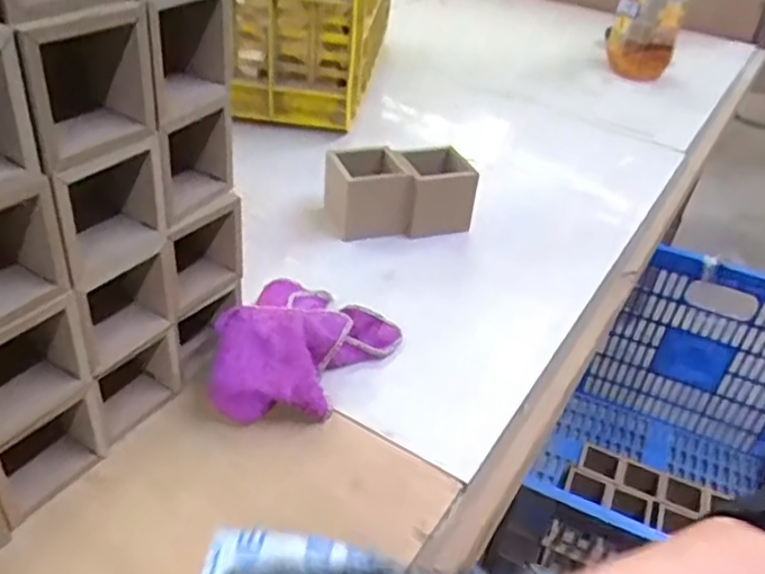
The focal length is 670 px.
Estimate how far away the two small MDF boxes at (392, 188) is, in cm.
61.5
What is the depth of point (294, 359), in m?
0.423
